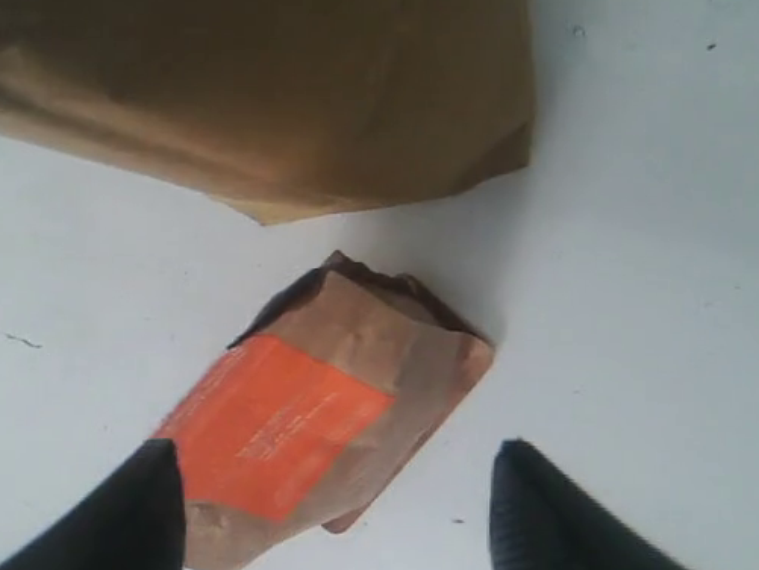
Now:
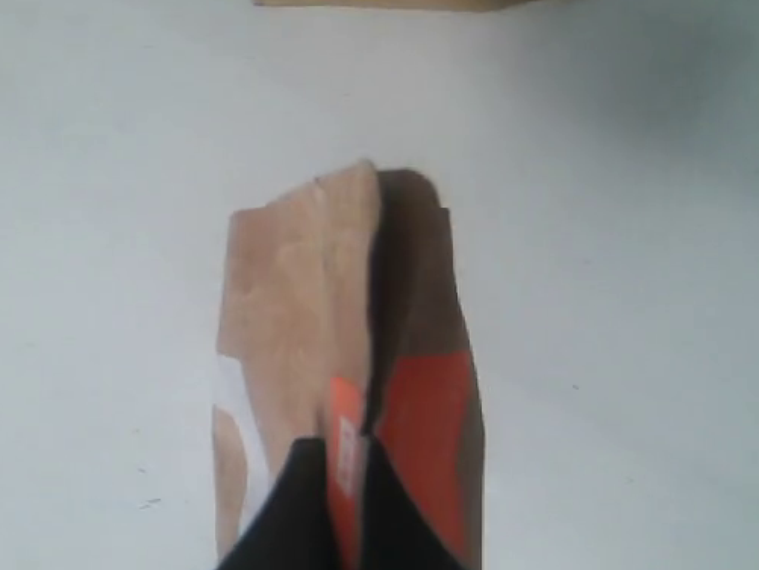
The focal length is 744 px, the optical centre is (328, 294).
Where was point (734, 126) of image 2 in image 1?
[671, 242]
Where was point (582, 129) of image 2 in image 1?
[536, 268]
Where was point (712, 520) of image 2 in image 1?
out of view
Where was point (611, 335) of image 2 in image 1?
[606, 452]
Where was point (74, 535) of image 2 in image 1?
out of view
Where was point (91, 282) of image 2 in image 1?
hidden
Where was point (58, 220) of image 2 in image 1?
[117, 421]
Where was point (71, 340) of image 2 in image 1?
hidden
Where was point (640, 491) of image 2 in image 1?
out of view
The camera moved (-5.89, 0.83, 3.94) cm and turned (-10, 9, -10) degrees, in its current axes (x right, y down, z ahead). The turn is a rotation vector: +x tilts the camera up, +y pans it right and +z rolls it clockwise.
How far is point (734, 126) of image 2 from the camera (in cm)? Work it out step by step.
Match in image 1: (671, 242)
Lens distortion: small
Corrected for the turn = (671, 242) rotated by (10, -9, 10) degrees = (558, 165)
Disparity in x = 558 - 734 = -176 px
Pixels from centre = 558 - 328 = 230 px
Depth = (focal length · move right - pixels from centre · move ahead) / disparity = (744 · (-5.89) - 230 · 3.94) / (-176) = (-4382.16 - 906.2) / (-176) = -5288.36 / (-176) = 30.0 cm
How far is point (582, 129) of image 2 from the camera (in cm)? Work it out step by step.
Match in image 1: (536, 268)
Lens distortion: small
Corrected for the turn = (536, 268) rotated by (10, -9, 10) degrees = (430, 165)
Disparity in x = 430 - 582 = -152 px
Pixels from centre = 430 - 328 = 102 px
Depth = (focal length · move right - pixels from centre · move ahead) / disparity = (744 · (-5.89) - 102 · 3.94) / (-152) = (-4382.16 - 401.88) / (-152) = -4784.04 / (-152) = 31.5 cm
